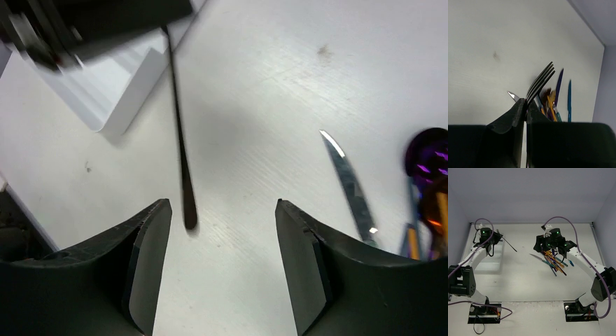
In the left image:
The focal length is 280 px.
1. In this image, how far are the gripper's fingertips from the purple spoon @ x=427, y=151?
around 201 millimetres
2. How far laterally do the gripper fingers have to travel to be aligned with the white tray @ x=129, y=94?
117 millimetres to the left
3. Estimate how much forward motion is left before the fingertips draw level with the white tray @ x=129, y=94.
around 212 millimetres
